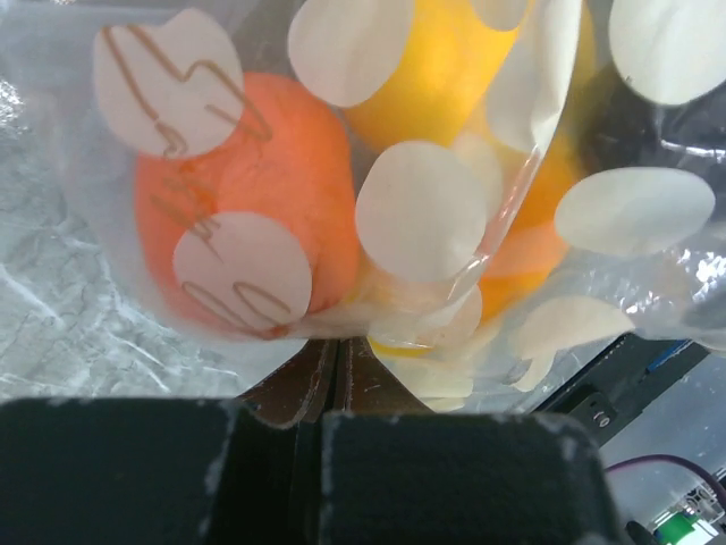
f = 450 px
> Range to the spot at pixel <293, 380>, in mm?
90 mm
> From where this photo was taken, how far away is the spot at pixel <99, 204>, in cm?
15.1 cm
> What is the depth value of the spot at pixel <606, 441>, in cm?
41.7 cm
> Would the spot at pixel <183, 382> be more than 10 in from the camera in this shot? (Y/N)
N
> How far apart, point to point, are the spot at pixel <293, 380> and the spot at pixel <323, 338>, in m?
0.030 m
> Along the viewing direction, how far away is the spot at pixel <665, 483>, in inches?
22.8 in
